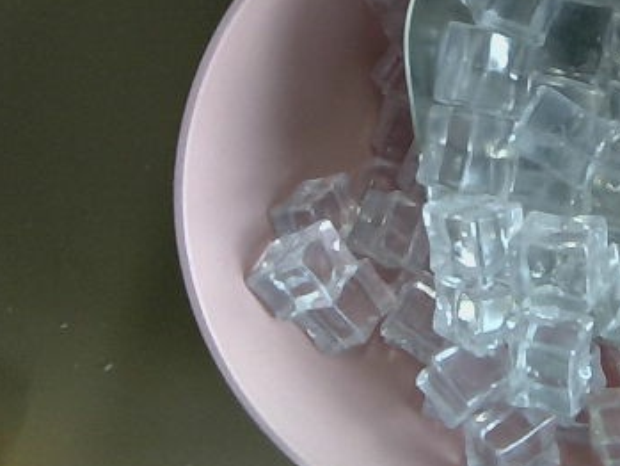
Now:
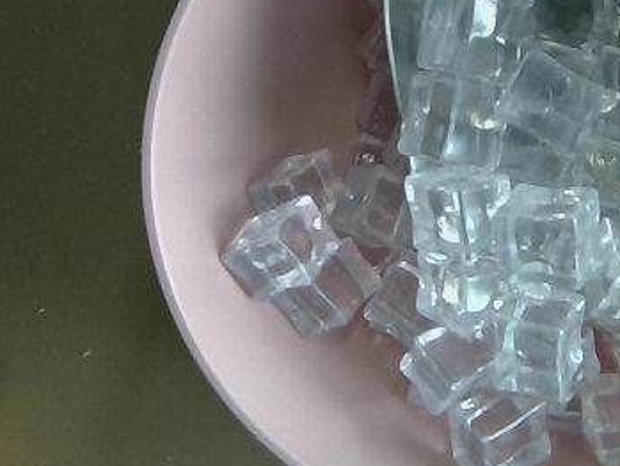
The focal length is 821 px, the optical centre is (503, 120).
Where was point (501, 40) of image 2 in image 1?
[514, 75]
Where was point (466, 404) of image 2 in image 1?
[480, 418]
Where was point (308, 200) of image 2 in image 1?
[328, 224]
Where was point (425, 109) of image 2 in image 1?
[442, 140]
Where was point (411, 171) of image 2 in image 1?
[428, 199]
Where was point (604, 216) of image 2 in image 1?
[612, 241]
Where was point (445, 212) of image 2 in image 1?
[461, 237]
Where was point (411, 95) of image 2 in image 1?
[428, 126]
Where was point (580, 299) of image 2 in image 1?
[589, 320]
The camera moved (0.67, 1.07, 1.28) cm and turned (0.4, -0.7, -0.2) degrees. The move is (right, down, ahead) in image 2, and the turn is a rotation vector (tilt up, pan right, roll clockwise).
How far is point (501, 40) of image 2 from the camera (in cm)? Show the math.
Same point in image 1: (514, 75)
Lens distortion: small
With the camera's turn undone = (514, 75) rotated by (-0.4, 0.7, 0.2) degrees = (524, 81)
Disparity in y = 81 - 40 = 41 px
Pixels from centre = 81 - 120 = -39 px
Depth = (focal length * move down - pixels from centre * move ahead) / disparity = (821 * 1.07 - (-39) * 1.28) / 41 = (878.47 - (-49.92)) / 41 = 928.39 / 41 = 22.6 cm
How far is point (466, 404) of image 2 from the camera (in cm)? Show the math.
Same point in image 1: (480, 418)
Lens distortion: small
With the camera's turn undone = (480, 418) rotated by (-0.4, 0.7, 0.2) degrees = (489, 424)
Disparity in x = 489 - 466 = 23 px
Pixels from centre = 489 - 503 = -14 px
Depth = (focal length * move right - pixels from centre * move ahead) / disparity = (821 * 0.67 - (-14) * 1.28) / 23 = (550.07 - (-17.92)) / 23 = 567.99 / 23 = 24.7 cm
